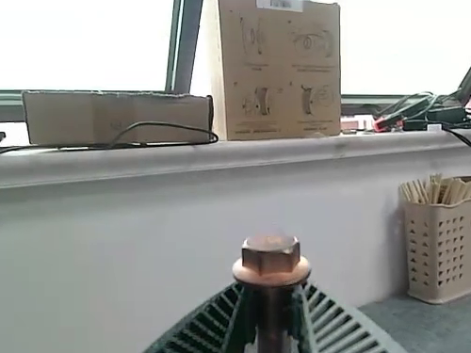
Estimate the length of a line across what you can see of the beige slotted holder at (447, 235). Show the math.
Actual span ≈ 16.0 cm
Edges: (447, 206), (451, 299)
Span in pixels = √((451 − 447)² + (299 − 206)²) = 93 px
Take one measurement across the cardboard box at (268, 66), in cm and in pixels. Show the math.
Actual span ≈ 18.9 cm
Edges: (210, 67), (339, 66)
Span in pixels = √((339 − 210)² + (67 − 66)²) = 129 px
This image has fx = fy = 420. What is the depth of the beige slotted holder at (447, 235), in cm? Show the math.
Depth = focal length × actual span / span in pixels = 420 × 16.0 / 93 = 72.3 cm
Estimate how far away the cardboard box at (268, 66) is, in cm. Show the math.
Depth = focal length × actual span / span in pixels = 420 × 18.9 / 129 = 61.5 cm
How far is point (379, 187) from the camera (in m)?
0.688
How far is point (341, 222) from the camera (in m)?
0.653
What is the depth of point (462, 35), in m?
1.248
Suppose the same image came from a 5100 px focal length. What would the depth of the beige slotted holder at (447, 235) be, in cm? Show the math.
Depth = focal length × actual span / span in pixels = 5100 × 16.0 / 93 = 877.4 cm
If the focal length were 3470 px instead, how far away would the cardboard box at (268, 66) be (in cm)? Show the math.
Depth = focal length × actual span / span in pixels = 3470 × 18.9 / 129 = 508.4 cm
